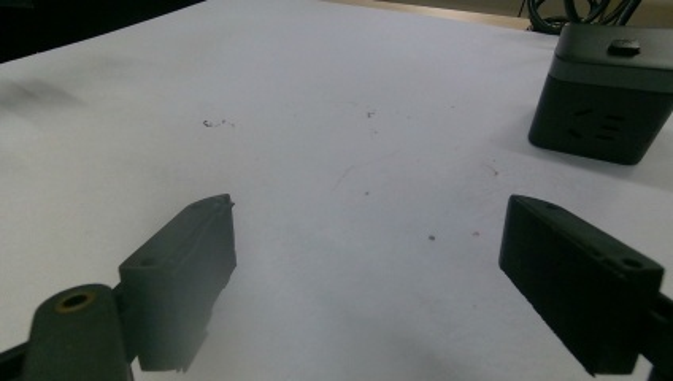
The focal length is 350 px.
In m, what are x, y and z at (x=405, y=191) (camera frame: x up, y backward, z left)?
(0.000, -0.197, -0.040)

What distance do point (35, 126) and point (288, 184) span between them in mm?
259

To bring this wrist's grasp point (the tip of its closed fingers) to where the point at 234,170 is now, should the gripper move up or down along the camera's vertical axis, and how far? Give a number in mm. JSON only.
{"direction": "up", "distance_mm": 22}

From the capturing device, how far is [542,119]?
204 millimetres

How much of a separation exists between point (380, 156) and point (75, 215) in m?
0.192

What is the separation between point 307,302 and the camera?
15.1 cm

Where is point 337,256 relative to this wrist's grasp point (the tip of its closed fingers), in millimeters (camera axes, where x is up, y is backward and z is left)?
(-23, -55, 8)

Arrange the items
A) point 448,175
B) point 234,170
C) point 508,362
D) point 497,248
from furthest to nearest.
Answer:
point 234,170, point 448,175, point 497,248, point 508,362

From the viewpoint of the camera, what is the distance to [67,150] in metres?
0.268

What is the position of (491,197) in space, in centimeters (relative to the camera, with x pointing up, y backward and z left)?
(-0.3, -18.6, -8.4)

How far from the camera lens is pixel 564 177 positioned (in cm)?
19.2

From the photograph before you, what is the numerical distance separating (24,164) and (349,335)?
0.918 feet

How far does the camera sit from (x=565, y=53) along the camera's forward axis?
182 mm

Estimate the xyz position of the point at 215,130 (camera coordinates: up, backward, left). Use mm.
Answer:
(47, -266, 93)

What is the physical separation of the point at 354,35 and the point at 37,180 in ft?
1.066

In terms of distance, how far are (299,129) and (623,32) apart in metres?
0.205

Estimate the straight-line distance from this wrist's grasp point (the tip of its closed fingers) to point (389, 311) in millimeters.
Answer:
54

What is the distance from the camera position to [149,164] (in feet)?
0.794

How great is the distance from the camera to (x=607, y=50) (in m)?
0.179

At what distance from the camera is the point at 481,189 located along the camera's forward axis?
0.191 m

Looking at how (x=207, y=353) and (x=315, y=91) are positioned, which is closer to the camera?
(x=207, y=353)

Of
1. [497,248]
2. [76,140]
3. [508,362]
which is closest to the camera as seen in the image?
[508,362]

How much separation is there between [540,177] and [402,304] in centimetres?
11.5

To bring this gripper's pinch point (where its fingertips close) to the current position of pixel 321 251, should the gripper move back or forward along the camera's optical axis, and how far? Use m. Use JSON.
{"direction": "forward", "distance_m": 0.058}

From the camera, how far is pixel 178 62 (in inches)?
15.03

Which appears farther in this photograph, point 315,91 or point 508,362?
point 315,91

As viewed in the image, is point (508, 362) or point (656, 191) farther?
point (656, 191)
